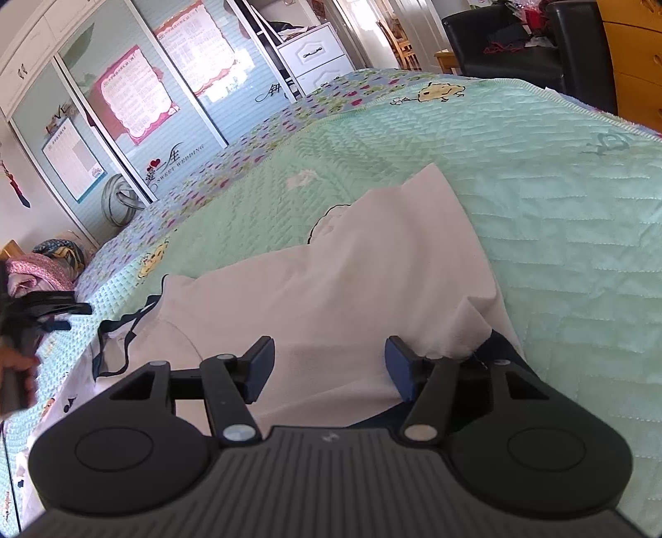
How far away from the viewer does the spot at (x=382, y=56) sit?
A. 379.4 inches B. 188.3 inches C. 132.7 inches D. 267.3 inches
C
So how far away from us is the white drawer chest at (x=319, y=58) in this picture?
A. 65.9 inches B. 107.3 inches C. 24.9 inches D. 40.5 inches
A
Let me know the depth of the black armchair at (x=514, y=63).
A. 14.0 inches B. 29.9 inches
B
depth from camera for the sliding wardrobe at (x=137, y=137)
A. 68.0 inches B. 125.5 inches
A
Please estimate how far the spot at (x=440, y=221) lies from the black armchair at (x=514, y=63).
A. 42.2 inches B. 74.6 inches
A
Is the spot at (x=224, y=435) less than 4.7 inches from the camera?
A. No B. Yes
B
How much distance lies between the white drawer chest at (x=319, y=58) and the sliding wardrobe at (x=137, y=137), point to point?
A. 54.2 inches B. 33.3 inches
A
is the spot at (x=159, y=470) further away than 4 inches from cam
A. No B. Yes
A
